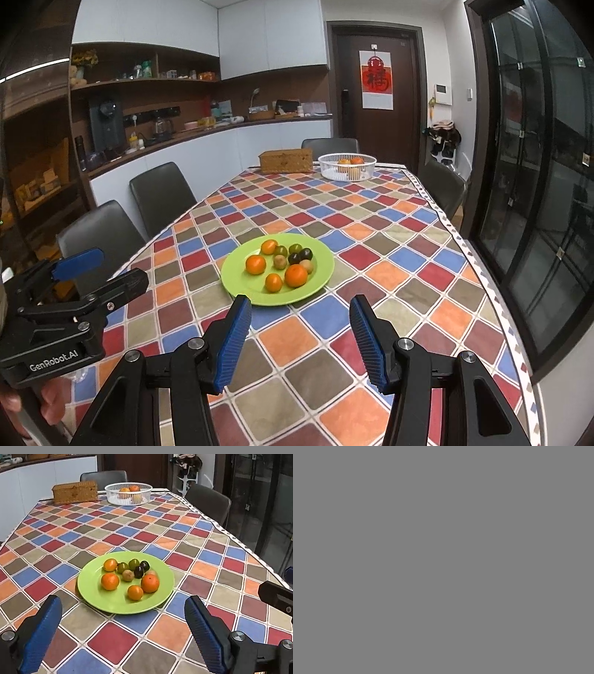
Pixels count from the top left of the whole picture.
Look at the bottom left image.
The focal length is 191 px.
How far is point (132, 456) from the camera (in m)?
2.323
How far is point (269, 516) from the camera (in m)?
1.213
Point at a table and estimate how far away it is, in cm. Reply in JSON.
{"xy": [69, 625], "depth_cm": 33.6}
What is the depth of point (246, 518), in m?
1.609
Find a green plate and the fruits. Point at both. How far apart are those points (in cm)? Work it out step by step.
Green plate: at (94, 594), depth: about 39.6 cm
Fruits: at (130, 577), depth: about 42.8 cm
Difference across the image: about 8.3 cm
Depth difference = 42.8 - 39.6 = 3.2 cm
Distance = sqrt(difference across the image^2 + depth difference^2) = sqrt(8.3^2 + 3.2^2) = 8.9 cm
